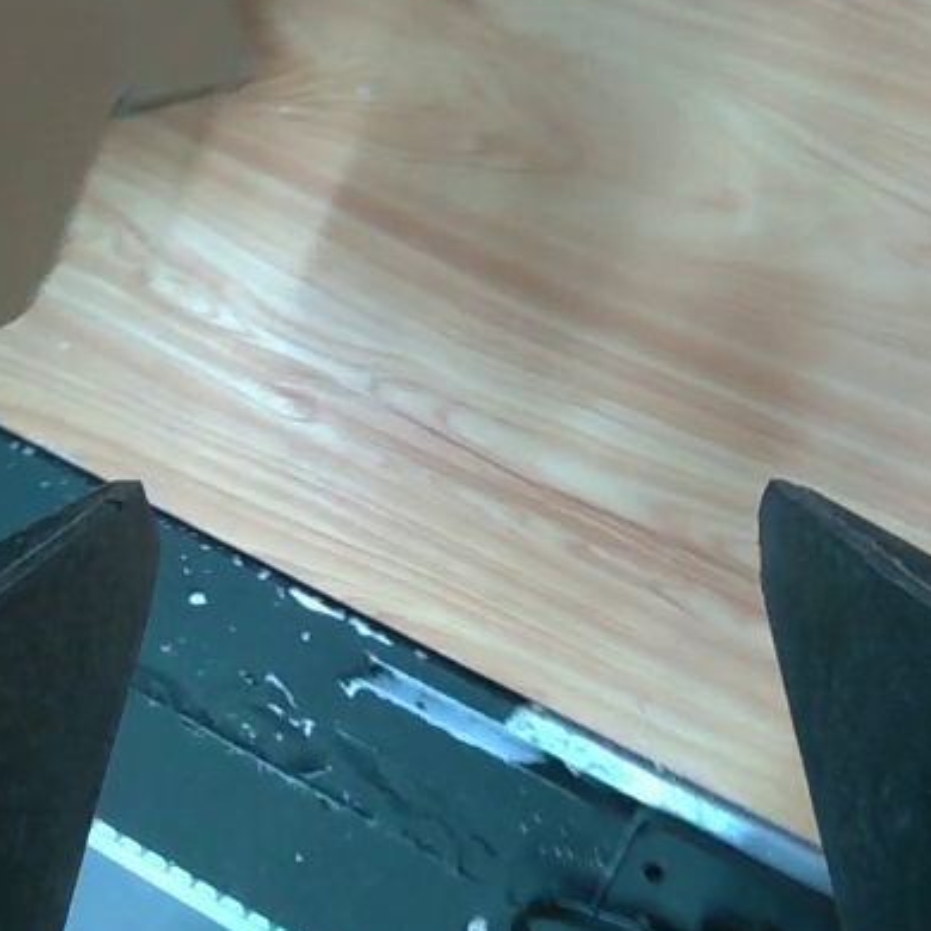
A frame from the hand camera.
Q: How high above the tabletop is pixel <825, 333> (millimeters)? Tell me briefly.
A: It's 0 millimetres up.
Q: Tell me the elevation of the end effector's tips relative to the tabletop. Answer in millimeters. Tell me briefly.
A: I'd estimate 180 millimetres.
